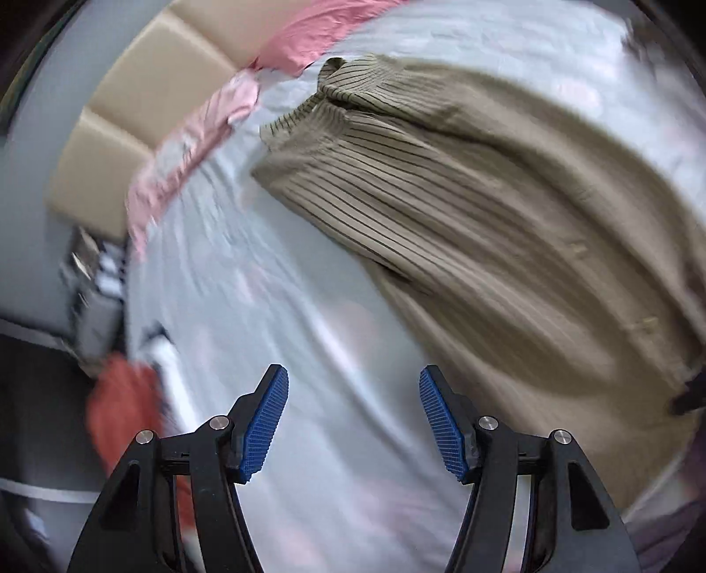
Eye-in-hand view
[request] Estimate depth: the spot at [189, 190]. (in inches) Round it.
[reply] Somewhere near 19 in.
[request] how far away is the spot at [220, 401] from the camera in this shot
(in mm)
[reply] Around 263 mm.
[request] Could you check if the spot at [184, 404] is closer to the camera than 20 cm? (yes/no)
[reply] no
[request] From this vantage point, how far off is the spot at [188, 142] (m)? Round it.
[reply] Its depth is about 0.57 m.
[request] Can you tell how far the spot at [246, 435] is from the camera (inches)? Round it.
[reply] It's about 3 in away.
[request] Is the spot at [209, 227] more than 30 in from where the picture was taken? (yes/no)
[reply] no
